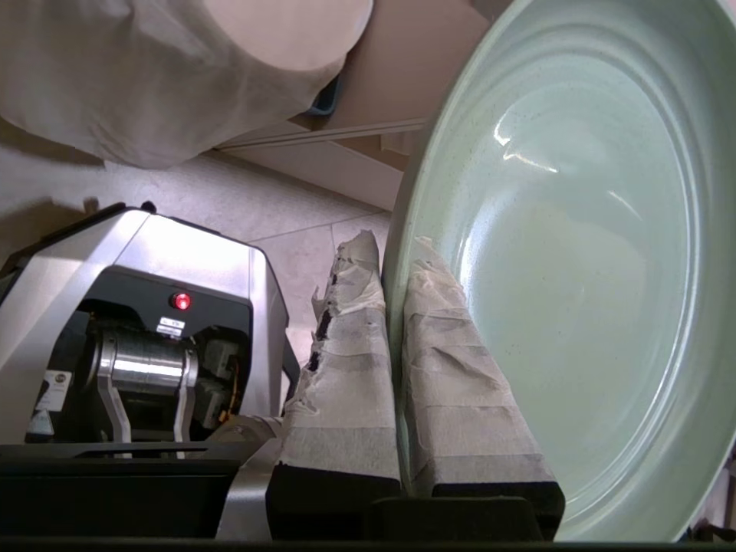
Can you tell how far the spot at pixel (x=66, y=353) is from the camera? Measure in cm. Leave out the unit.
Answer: 71.2
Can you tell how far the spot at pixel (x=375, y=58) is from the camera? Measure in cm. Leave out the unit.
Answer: 61.8
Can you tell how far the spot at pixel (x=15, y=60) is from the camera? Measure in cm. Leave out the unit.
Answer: 52.0
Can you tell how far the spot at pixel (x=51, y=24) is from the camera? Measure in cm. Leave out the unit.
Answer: 47.7
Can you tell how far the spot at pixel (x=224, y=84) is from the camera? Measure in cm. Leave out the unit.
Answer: 58.0
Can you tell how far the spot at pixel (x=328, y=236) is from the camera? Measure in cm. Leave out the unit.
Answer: 124.8
